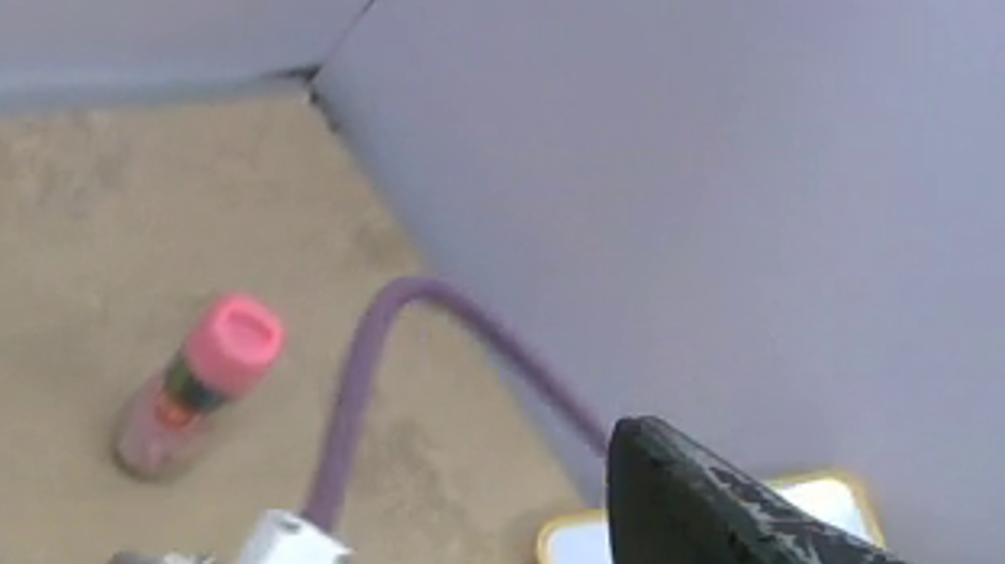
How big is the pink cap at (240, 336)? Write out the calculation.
Physical size ≈ 4.8 cm
Endpoints: (204, 382), (264, 307)
Apparent size = √((264 - 204)² + (382 - 307)²) = 96 px
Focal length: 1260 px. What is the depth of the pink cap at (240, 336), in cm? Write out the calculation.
Distance = focal length × physical size / apparent size = 1260 × 4.8 / 96 = 63.0 cm
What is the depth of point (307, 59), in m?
1.04
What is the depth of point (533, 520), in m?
0.84
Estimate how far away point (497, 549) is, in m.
0.81
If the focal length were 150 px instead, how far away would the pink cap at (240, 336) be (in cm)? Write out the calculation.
Distance = focal length × physical size / apparent size = 150 × 4.8 / 96 = 7.5 cm
